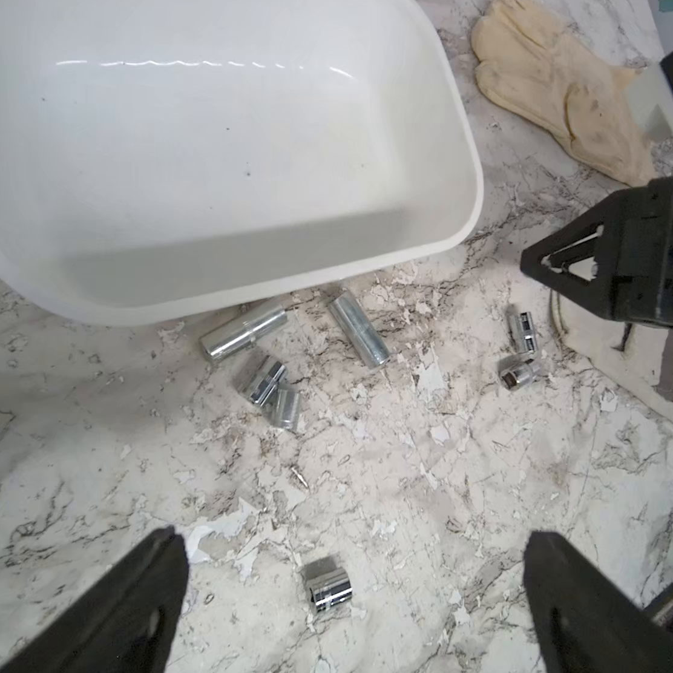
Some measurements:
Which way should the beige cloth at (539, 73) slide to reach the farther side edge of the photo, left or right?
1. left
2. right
1
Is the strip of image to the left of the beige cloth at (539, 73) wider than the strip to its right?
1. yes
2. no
1
